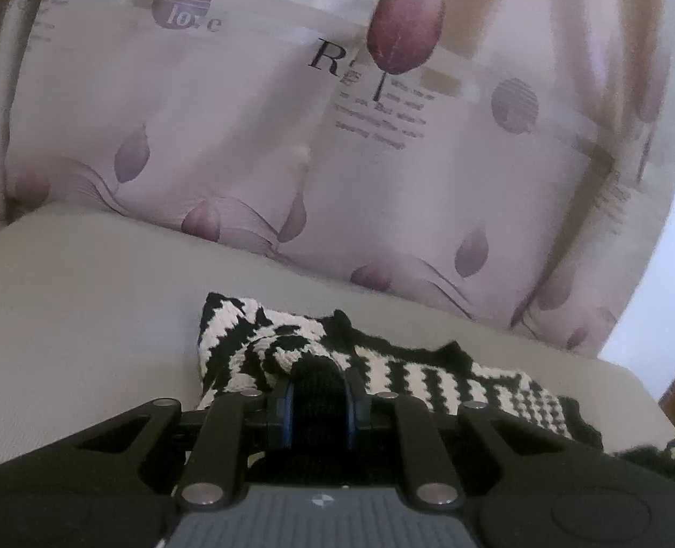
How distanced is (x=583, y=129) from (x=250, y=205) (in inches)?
19.76

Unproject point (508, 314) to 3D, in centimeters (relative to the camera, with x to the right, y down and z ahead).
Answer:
(28.9, 6.7, 62.9)

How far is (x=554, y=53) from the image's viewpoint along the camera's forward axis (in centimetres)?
43.2

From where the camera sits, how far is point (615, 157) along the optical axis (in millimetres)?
467

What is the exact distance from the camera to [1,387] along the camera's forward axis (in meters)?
0.22

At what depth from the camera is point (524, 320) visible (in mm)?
627

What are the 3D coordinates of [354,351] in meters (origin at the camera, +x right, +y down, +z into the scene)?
(0.018, 0.083, 0.420)

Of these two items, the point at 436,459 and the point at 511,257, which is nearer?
the point at 436,459

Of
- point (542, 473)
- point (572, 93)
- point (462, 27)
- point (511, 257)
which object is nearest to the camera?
point (542, 473)

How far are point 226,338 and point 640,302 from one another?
0.78 m

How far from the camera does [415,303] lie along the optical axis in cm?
59.7

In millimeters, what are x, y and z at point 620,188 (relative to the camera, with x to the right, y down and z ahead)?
(407, -123, 456)

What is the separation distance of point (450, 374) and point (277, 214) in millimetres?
299

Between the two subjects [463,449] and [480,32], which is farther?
[480,32]

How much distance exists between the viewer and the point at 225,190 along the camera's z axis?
0.52 m

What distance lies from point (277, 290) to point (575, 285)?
0.47 m

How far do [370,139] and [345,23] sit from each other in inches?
6.03

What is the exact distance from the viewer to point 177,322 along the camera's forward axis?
1.232ft

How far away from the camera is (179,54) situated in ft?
1.39

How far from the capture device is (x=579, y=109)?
469 mm

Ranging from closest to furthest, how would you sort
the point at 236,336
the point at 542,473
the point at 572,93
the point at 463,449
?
the point at 542,473
the point at 463,449
the point at 236,336
the point at 572,93

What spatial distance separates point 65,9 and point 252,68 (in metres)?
0.27

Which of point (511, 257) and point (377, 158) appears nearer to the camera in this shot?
point (377, 158)
